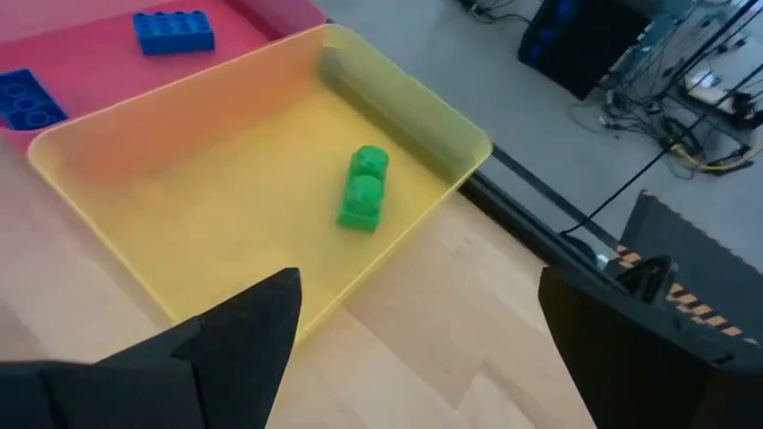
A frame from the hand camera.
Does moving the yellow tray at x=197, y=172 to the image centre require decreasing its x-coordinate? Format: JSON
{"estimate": "no"}
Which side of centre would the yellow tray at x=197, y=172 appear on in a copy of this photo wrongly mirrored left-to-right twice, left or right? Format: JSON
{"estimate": "left"}
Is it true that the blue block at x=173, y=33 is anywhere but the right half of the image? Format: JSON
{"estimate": "yes"}
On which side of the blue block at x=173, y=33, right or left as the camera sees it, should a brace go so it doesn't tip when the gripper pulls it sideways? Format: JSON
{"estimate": "right"}
